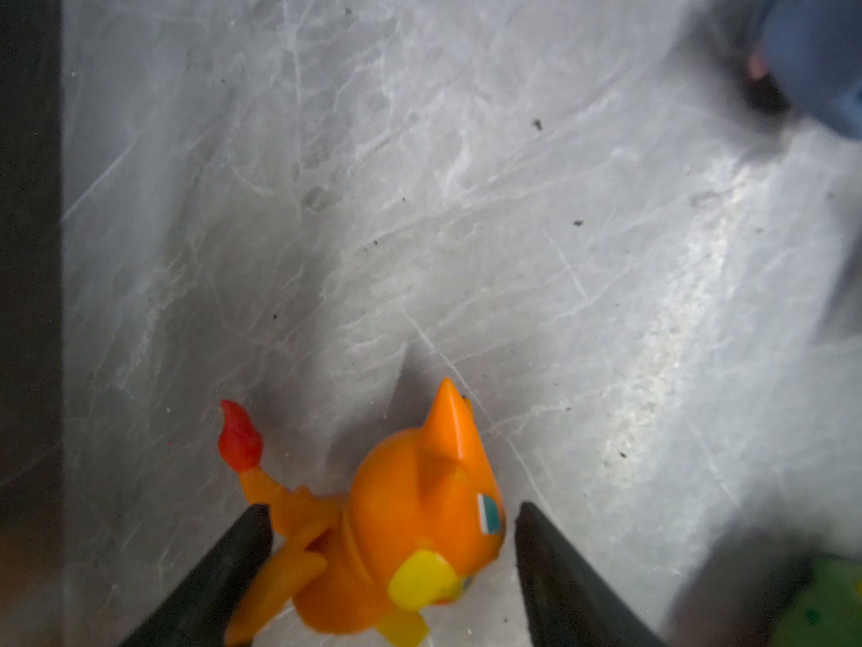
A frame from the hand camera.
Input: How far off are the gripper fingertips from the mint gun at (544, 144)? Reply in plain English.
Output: There isn't a mint gun in this view.
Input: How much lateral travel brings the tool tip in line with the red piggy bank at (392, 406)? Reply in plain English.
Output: This image doesn't seem to have a red piggy bank in it.
